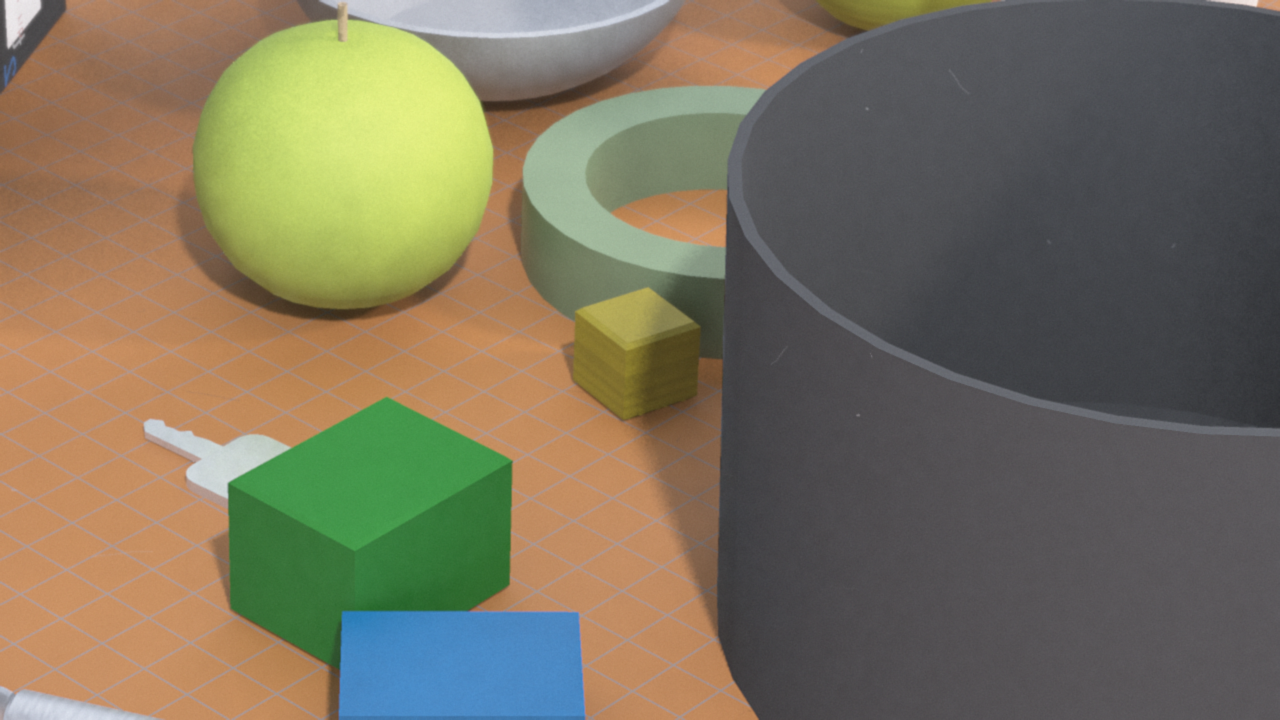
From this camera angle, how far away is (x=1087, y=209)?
3.090ft

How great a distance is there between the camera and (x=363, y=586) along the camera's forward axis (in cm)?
84.9

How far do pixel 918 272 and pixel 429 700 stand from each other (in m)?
0.187

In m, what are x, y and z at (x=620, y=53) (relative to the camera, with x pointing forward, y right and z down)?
(1.087, -0.006, -0.087)

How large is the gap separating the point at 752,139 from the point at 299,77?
6.30 inches

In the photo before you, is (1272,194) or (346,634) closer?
(346,634)

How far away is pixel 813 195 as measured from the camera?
35.31 inches

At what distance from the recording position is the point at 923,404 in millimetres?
767

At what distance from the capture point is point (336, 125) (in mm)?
959

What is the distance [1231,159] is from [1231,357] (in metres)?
0.054

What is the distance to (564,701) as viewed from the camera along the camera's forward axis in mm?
822

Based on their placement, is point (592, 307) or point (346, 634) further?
point (592, 307)

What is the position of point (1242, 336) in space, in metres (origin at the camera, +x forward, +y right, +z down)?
(0.952, 0.150, -0.006)

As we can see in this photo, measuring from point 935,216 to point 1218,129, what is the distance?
0.235ft

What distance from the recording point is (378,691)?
0.822 m

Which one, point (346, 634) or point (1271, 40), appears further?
point (1271, 40)

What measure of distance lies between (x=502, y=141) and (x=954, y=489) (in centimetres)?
34.4

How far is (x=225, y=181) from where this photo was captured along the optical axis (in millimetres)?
970

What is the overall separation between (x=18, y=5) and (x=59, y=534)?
248 millimetres

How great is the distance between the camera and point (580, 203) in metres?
1.008

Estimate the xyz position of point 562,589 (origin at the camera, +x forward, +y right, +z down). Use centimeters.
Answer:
(89.5, -1.8, 5.4)
